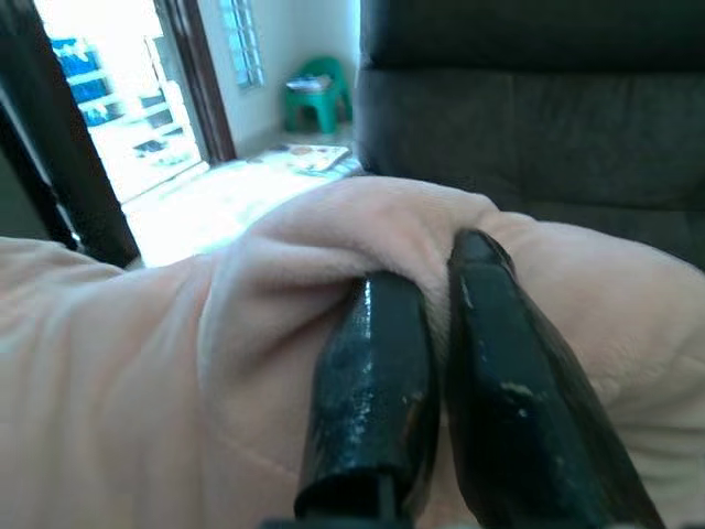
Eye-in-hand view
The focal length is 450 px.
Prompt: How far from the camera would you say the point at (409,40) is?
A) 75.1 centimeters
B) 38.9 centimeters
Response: A

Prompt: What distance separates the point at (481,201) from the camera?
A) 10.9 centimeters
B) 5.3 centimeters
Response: A

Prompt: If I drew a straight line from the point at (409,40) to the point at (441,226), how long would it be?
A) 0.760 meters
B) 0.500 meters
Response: A

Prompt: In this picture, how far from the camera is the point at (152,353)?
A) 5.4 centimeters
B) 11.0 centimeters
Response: B

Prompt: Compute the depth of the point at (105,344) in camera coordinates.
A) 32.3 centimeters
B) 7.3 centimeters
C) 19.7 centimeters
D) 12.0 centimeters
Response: D

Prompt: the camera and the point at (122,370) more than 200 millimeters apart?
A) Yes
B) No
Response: B

